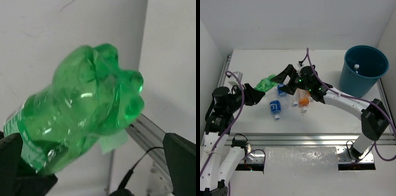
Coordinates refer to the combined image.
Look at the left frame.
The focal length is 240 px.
Robot, how far forward along the gripper's axis is the green bottle at column 81, row 102 from your fingertips?
~1.8 centimetres
Please report the left/right offset of the green bottle at column 81, row 102 from the gripper.
0.7 centimetres to the left
